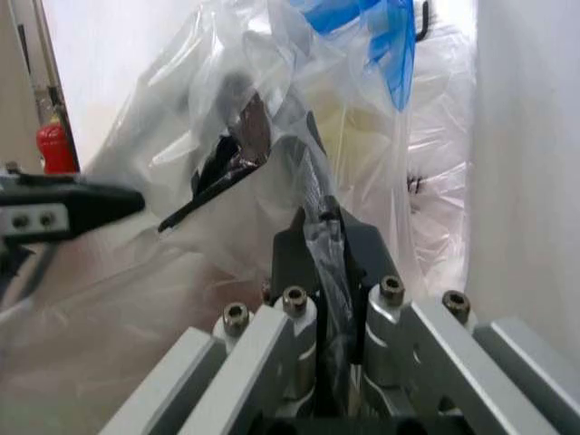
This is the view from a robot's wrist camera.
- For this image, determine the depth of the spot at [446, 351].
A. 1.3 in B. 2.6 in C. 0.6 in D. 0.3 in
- B
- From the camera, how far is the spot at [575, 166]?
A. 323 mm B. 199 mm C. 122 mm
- A
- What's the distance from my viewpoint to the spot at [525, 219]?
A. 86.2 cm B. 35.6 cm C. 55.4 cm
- B
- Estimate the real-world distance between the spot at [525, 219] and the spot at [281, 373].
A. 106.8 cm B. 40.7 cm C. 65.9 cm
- B
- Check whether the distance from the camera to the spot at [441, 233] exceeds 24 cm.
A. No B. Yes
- B
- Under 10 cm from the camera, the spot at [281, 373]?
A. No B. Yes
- B
